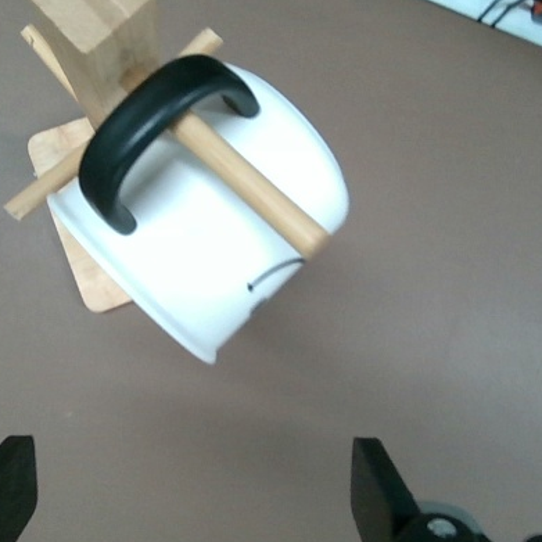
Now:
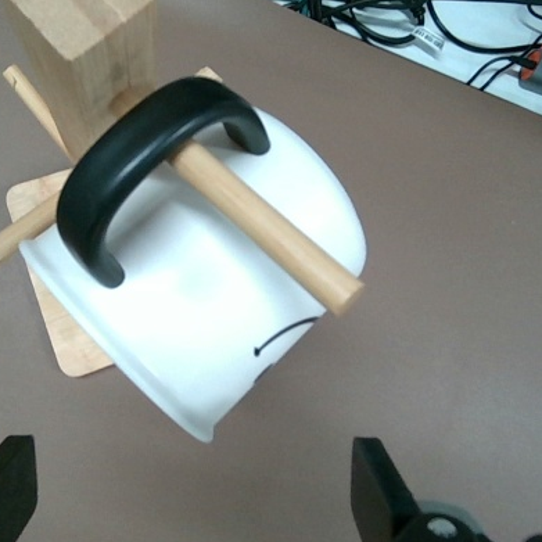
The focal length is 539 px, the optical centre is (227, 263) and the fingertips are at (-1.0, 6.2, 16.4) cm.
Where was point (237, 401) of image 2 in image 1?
[237, 329]
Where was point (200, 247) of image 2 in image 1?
[200, 199]
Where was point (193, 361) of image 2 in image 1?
[195, 295]
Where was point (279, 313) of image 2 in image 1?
[269, 255]
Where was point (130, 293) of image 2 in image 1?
[143, 238]
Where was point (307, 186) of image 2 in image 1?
[291, 144]
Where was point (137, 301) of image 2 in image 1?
[149, 245]
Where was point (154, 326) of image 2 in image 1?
[162, 266]
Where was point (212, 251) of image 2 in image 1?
[210, 202]
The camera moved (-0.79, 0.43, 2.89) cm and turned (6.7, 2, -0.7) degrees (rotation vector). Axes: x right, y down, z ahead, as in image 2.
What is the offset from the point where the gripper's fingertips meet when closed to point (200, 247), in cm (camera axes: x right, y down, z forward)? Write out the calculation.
Match in image 1: (200, 199)
Lens distortion: small
Corrected for the turn = (200, 199) rotated by (-6.7, -2, 0.7) degrees = (182, 262)
Shift in x = 182 - 200 = -18 px
Pixels from centre = 182 - 227 = -45 px
Depth = (focal length * move right - pixels from centre * move ahead) / shift = (539 * (-0.79) - (-45) * 2.89) / (-18) = (-425.81 - (-130.05)) / (-18) = -295.76 / (-18) = 16.4 cm
Right of the camera = (x - centre x) * depth / focal length = (200 - 227) * 16.4 / 539 = -0.8 cm
Down from the camera = (y - centre y) * depth / focal length = (247 - 263) * 16.4 / 539 = -0.5 cm
From the fingertips = (right, down, depth) - fingertips = (-0.8, -0.5, 16.4) - (-1.0, 6.2, 16.4) = (0.2, -6.7, 0.0) cm
If I closed now, would that point be between the fingertips? no
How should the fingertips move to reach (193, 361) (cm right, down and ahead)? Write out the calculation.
Match in image 1: (195, 295)
Lens distortion: small
Corrected for the turn = (195, 295) rotated by (-6.7, -2, 0.7) degrees = (175, 359)
Shift in x = 175 - 193 = -18 px
Pixels from centre = 175 - 227 = -52 px
Depth = (focal length * move right - pixels from centre * move ahead) / shift = (539 * (-0.79) - (-52) * 2.89) / (-18) = (-425.81 - (-150.28)) / (-18) = -275.53 / (-18) = 15.3 cm
Right of the camera = (x - centre x) * depth / focal length = (193 - 227) * 15.3 / 539 = -1.0 cm
Down from the camera = (y - centre y) * depth / focal length = (361 - 263) * 15.3 / 539 = 2.8 cm
From the fingertips = (right, down, depth) - fingertips = (-1.0, 2.8, 15.3) - (-1.0, 6.2, 16.4) = (0.0, -3.4, -1.1) cm
If I closed now, would that point be between the fingertips? no
